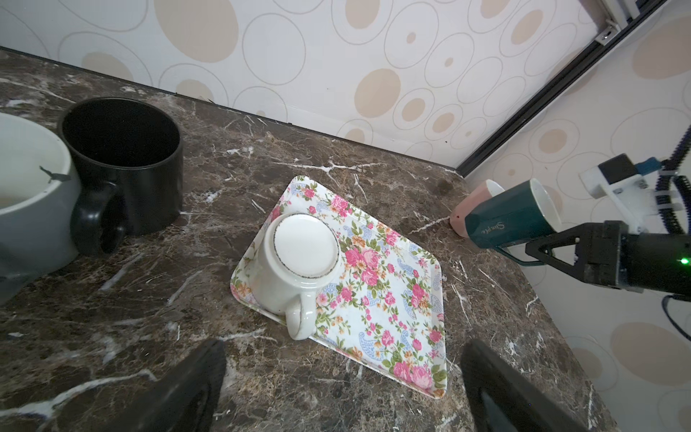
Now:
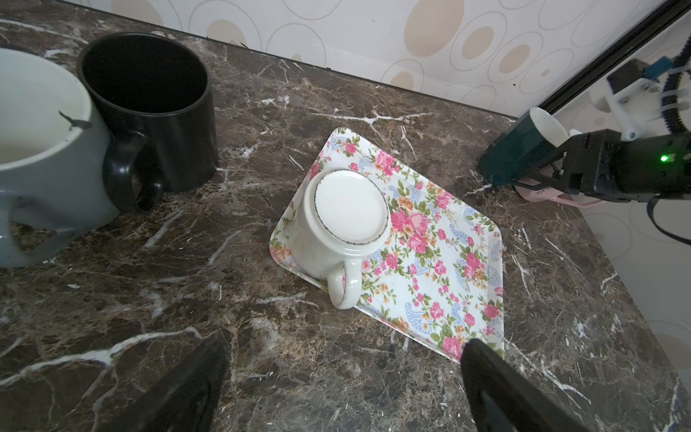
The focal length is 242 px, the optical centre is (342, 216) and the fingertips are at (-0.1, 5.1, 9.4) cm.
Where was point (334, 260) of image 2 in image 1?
[291, 294]
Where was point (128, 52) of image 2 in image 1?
[108, 114]
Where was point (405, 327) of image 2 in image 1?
[359, 356]
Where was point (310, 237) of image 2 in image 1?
[269, 274]
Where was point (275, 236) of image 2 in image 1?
[236, 275]
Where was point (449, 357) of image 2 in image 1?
[400, 381]
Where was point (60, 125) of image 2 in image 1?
[40, 177]
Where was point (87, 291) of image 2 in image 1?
[31, 339]
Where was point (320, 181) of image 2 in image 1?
[279, 224]
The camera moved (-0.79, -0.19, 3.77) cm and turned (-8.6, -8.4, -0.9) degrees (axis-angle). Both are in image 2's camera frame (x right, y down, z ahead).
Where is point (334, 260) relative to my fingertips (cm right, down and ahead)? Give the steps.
In image 1: (291, 294)
Lens distortion: small
Corrected for the turn = (291, 294) rotated by (8.6, 8.4, 0.9) degrees = (328, 254)
Parallax in x = 328 - 334 = -6 px, too small to triangulate
Depth ≈ 20.3 cm
Right of the camera ≈ -0.7 cm
Down from the camera ≈ 3.5 cm
From the fingertips = (right, down, depth) - fingertips = (-0.7, 3.5, 20.3) - (-0.1, 5.1, 9.4) = (-0.6, -1.6, 10.9) cm
Would closing now pinch that exact spot? no
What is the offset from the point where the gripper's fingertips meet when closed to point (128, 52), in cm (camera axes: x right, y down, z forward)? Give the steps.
In image 1: (108, 114)
Lens distortion: small, but non-square pixels can throw off triangulation
Depth ≈ 19.0 cm
Right of the camera ≈ -16.9 cm
Down from the camera ≈ -12.1 cm
From the fingertips = (right, down, depth) - fingertips = (-16.9, -12.1, 19.0) - (-0.1, 5.1, 9.4) = (-16.8, -17.2, 9.6) cm
Would closing now pinch that exact spot? no
